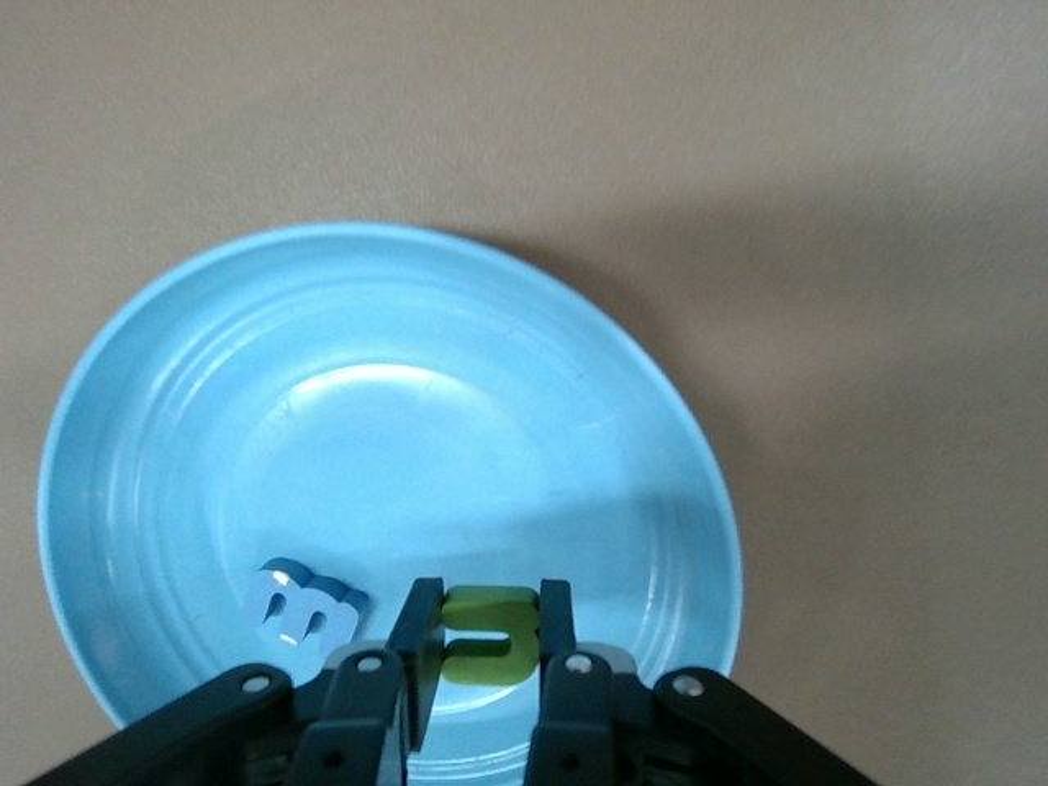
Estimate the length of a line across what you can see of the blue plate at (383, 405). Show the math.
Physical span ≈ 18.2 cm
Opposite edges: (39, 488), (702, 434)
Span in the image = √((702 - 39)² + (488 - 434)²) = 665 px
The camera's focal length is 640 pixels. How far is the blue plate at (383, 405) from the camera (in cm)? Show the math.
Depth = focal length · physical span / span in the image = 640 · 18.2 / 665 = 17.5 cm
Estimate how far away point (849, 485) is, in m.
0.18
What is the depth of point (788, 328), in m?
0.17
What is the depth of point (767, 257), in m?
0.17
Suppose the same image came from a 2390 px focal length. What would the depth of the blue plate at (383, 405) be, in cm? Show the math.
Depth = focal length · physical span / span in the image = 2390 · 18.2 / 665 = 65.4 cm
